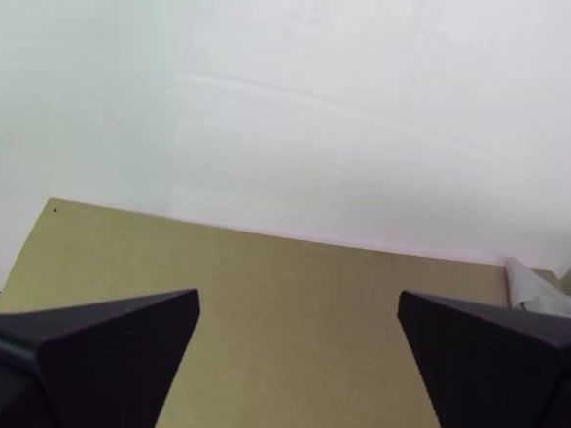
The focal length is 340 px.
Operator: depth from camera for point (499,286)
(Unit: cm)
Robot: approx. 62.3 centimetres
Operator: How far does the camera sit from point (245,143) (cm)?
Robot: approx. 45.8 centimetres
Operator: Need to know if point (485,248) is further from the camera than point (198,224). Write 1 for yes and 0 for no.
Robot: 1
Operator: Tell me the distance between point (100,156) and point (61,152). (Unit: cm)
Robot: approx. 6.9 centimetres
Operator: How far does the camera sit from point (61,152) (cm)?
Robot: approx. 42.0 centimetres
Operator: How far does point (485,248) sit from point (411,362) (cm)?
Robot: approx. 40.2 centimetres
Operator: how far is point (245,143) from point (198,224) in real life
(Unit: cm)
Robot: approx. 15.5 centimetres
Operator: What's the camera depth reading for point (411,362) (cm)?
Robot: approx. 43.2 centimetres
